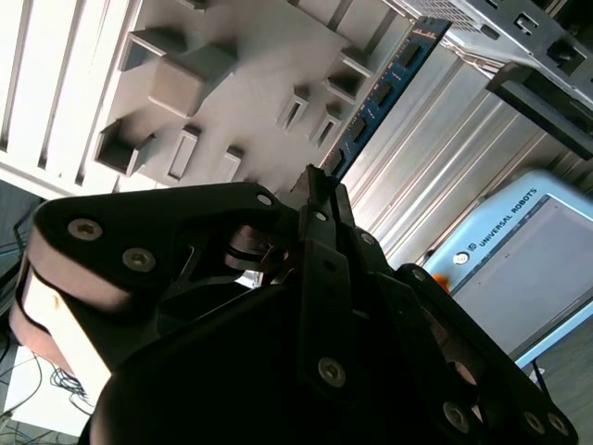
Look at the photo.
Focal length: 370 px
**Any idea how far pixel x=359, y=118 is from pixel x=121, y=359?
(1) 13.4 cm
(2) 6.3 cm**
1

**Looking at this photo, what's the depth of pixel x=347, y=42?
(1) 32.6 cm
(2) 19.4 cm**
1

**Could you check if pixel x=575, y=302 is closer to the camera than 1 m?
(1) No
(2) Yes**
2

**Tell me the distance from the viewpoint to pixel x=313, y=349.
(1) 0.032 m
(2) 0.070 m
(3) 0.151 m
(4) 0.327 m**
2

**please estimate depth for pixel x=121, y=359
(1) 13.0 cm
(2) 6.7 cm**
2

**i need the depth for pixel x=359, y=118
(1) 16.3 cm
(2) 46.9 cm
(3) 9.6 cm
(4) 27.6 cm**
1

